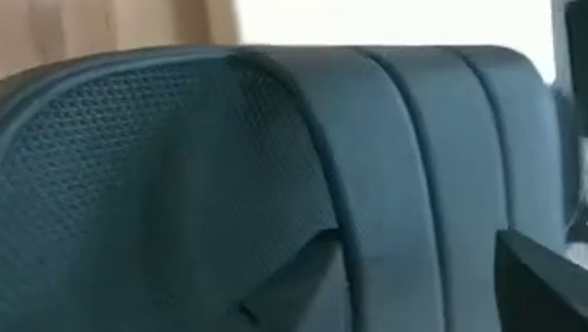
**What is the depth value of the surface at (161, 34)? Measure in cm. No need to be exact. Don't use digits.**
Nineteen centimetres

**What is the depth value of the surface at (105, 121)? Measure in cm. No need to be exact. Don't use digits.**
Ten centimetres

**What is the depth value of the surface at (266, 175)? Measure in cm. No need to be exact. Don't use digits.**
Eleven centimetres

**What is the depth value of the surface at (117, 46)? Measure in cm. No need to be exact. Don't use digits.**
Eighteen centimetres

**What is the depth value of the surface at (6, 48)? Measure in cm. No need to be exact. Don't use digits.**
Sixteen centimetres

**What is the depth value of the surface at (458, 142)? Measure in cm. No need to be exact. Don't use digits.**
Twelve centimetres

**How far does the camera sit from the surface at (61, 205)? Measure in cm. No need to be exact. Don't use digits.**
Nine centimetres

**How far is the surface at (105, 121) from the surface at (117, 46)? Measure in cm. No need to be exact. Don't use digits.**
Nine centimetres

